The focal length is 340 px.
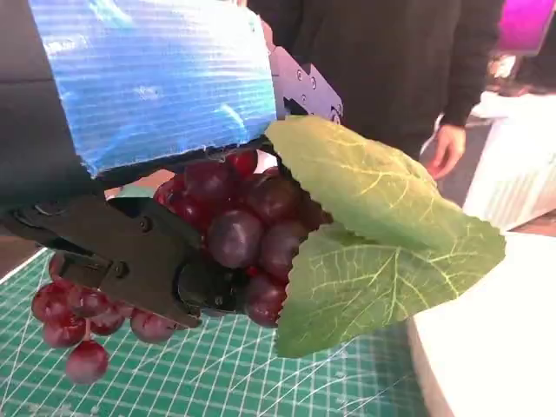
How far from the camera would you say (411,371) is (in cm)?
23.2

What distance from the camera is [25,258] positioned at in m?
0.301

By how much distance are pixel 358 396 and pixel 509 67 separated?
215.7cm

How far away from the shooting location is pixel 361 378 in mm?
225

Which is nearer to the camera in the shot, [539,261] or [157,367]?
[157,367]

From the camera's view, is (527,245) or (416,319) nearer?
(416,319)

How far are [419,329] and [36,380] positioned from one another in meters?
0.227

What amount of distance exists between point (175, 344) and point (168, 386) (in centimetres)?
3.1

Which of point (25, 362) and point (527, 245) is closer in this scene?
point (25, 362)

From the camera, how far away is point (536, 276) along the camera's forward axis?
0.288 metres

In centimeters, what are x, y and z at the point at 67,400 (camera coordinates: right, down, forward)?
(-12.0, 10.9, 19.4)

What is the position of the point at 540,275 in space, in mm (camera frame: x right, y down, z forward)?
(225, 56, 287)

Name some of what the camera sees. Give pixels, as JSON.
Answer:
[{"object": "grapes", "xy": [234, 234]}]

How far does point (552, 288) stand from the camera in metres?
0.282

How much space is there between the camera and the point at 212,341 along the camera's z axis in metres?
0.239

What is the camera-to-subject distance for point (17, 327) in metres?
0.235

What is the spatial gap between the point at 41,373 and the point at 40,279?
0.327ft

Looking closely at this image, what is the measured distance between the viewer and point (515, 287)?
28.5cm
